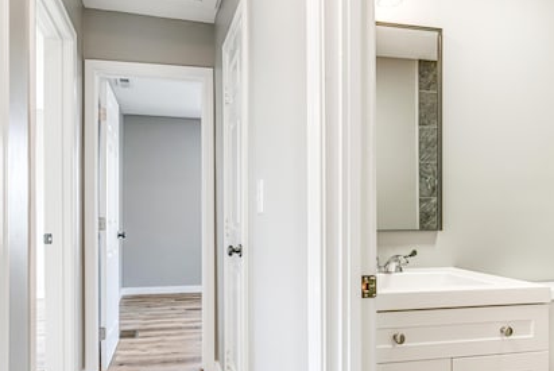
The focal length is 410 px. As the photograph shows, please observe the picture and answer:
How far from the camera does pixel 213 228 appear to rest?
279 centimetres

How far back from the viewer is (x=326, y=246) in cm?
97

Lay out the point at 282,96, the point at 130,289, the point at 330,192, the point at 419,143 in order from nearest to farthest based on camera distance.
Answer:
the point at 330,192, the point at 282,96, the point at 419,143, the point at 130,289

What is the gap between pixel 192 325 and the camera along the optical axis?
3.84 metres

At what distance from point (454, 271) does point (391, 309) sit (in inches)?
24.5

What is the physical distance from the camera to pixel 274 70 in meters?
1.48

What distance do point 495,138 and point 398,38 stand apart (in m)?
0.66

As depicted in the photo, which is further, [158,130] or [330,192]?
[158,130]

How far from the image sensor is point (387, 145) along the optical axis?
1.92 meters

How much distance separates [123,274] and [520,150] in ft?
15.4

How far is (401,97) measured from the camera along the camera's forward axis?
1.94 m

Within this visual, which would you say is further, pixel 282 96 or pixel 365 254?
pixel 282 96

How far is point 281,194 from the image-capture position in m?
1.35

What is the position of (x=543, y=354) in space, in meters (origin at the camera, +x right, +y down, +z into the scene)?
(0.95, 0.61, 1.49)

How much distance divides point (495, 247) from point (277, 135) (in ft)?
4.12

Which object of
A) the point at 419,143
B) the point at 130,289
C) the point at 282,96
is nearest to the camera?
the point at 282,96

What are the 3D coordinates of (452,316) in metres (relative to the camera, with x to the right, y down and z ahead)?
(0.59, 0.45, 1.42)

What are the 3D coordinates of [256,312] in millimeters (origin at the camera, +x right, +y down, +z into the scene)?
(-90, 545, 1710)

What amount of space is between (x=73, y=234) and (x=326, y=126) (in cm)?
183

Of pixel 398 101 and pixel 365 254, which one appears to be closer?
pixel 365 254

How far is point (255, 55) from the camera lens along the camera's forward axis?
1773mm

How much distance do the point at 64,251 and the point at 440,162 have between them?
6.55 feet

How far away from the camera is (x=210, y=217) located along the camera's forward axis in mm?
2792
